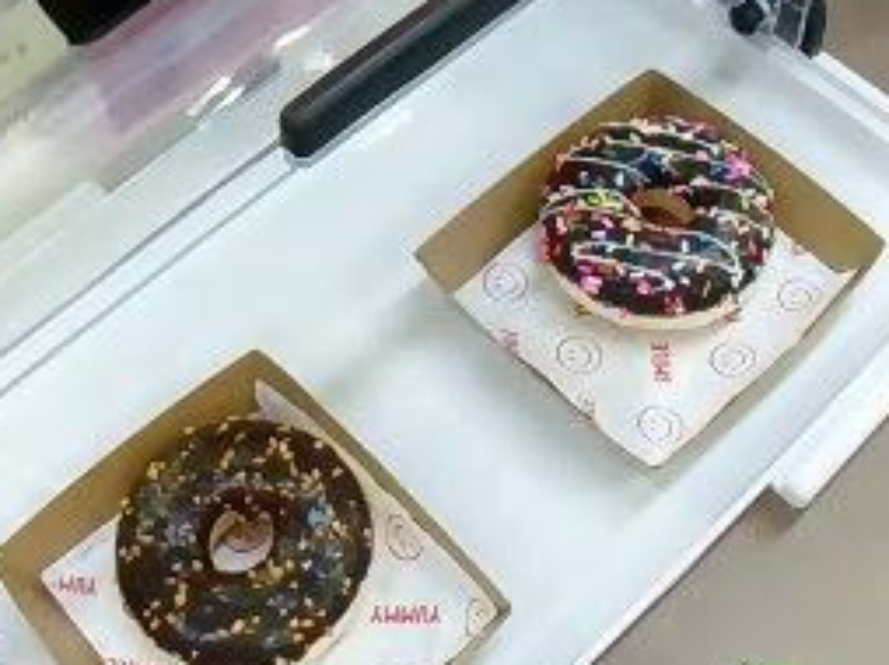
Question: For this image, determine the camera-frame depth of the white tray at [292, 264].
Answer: About 52.8 cm

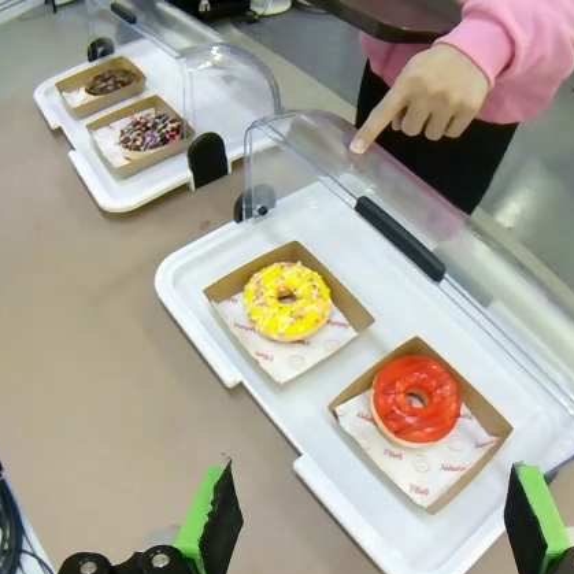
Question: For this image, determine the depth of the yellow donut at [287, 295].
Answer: About 53.6 cm

